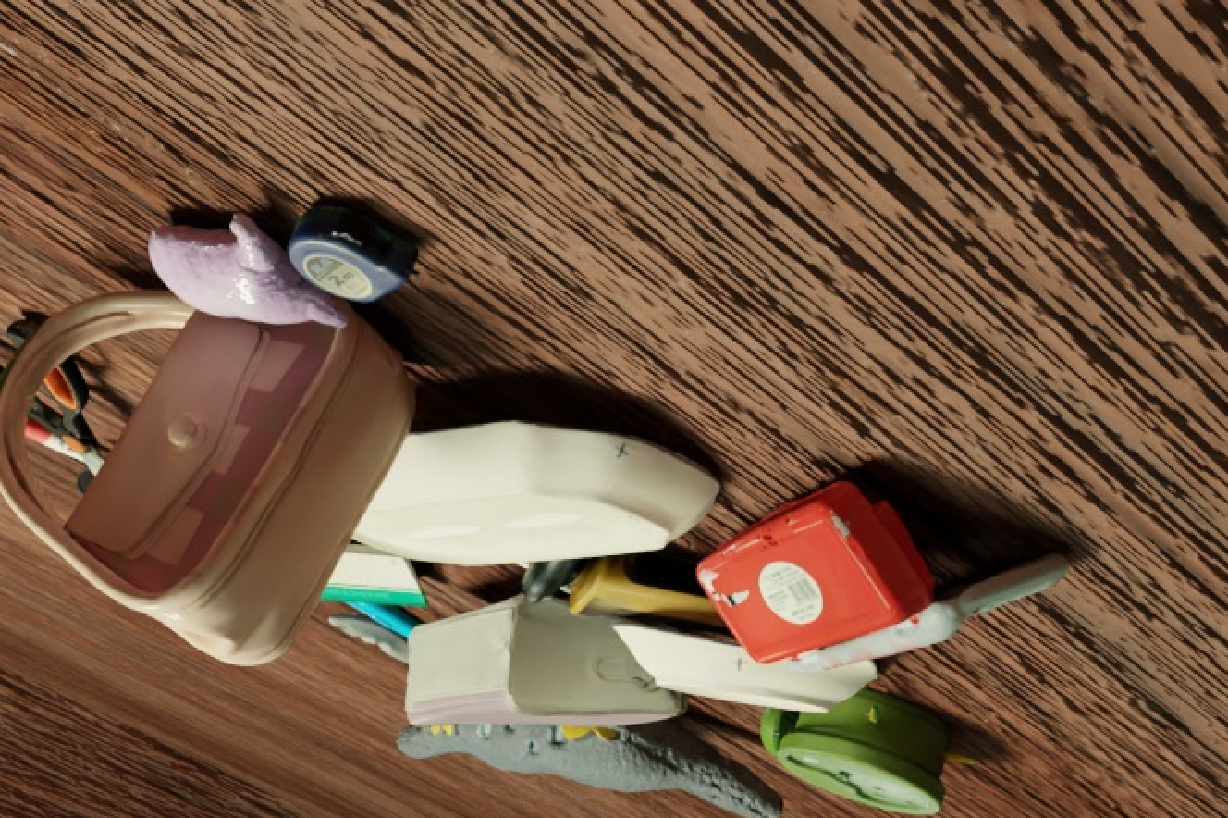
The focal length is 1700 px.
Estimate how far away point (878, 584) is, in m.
0.853
